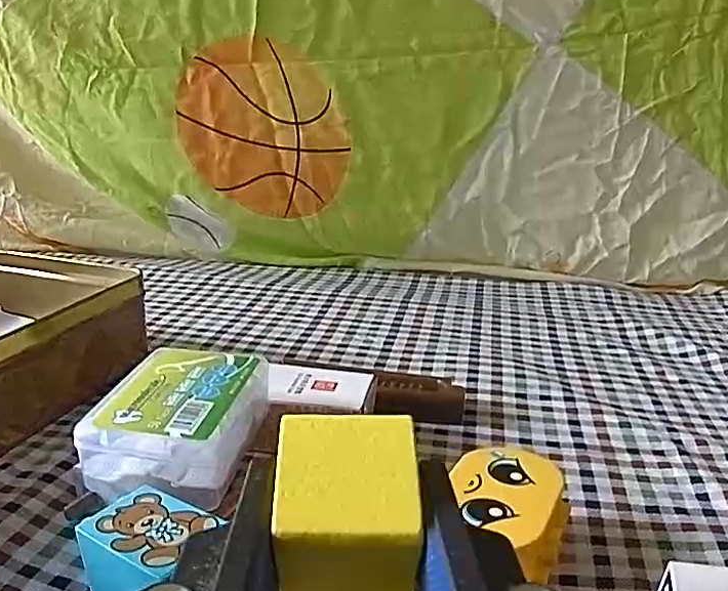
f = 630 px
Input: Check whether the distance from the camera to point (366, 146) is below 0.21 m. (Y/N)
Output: N
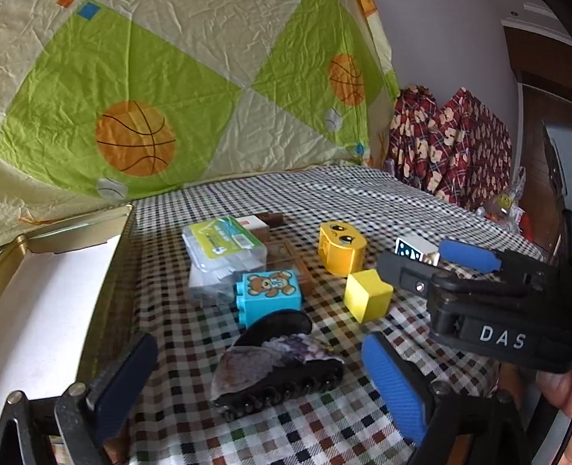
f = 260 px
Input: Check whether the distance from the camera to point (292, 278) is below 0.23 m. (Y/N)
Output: Y
